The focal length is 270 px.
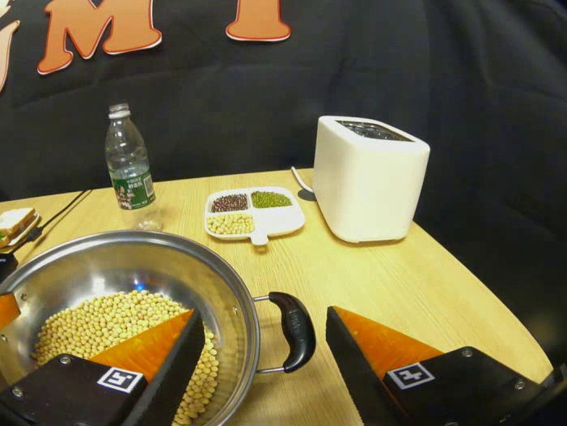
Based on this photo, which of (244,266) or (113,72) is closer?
(244,266)

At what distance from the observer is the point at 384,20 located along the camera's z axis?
484 millimetres

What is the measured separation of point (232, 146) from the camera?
1.952 ft

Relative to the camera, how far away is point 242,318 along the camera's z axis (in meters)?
0.16

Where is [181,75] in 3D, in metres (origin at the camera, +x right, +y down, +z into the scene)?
(-0.221, -0.346, 0.468)

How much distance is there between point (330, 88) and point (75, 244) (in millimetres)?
635

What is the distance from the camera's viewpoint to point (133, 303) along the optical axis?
214 mm

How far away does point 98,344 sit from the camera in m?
0.16

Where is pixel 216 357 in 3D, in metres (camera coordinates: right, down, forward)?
(-0.052, 0.137, 0.179)

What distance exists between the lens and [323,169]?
387mm

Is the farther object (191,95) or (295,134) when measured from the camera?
(295,134)

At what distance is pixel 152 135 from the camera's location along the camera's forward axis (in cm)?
52.3

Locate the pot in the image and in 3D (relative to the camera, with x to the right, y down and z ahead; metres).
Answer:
(106, 265), at (-0.185, 0.066, 0.223)

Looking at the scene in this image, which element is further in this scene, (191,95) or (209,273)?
(191,95)

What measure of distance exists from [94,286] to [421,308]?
1.166 ft

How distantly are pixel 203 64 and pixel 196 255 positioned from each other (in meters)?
0.50

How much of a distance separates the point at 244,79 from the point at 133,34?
0.30m

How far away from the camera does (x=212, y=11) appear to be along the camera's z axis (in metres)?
0.40

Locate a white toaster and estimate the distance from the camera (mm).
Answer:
(369, 176), 283 mm
